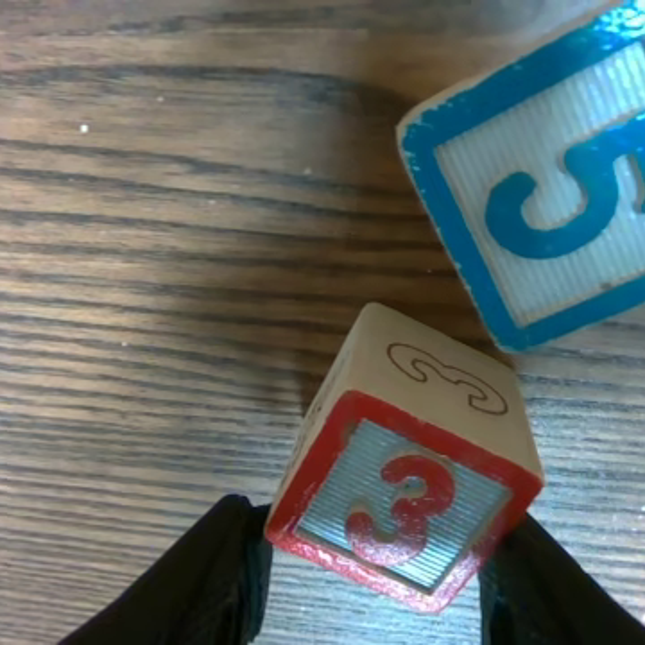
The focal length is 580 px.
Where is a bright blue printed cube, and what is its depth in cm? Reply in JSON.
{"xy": [576, 162], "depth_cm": 6.0}
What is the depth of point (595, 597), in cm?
6.3
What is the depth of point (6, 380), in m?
0.118
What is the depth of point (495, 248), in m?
0.065
